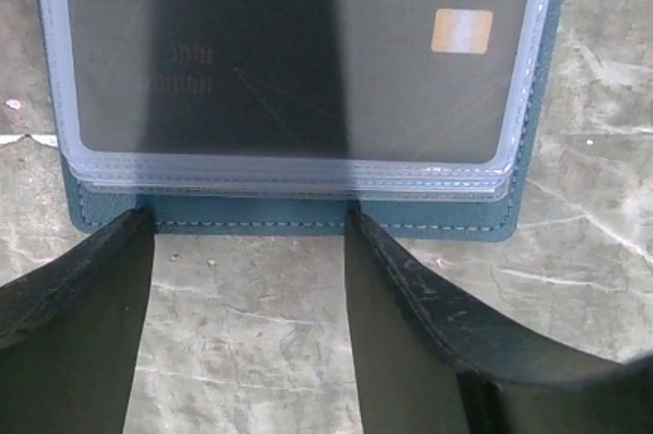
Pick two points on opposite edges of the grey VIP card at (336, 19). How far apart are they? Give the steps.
Physical span ≈ 8.5 cm
Edges: (69, 10), (521, 26)
Apparent span = sqrt((521 - 69)^2 + (26 - 10)^2) = 452 px
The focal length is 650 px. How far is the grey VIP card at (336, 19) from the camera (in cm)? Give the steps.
Depth = focal length * physical span / apparent span = 650 * 8.5 / 452 = 12.2 cm
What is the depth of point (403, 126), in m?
0.131
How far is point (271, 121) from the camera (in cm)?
13.0
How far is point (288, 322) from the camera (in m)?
0.168
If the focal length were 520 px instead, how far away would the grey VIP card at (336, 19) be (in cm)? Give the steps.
Depth = focal length * physical span / apparent span = 520 * 8.5 / 452 = 9.8 cm
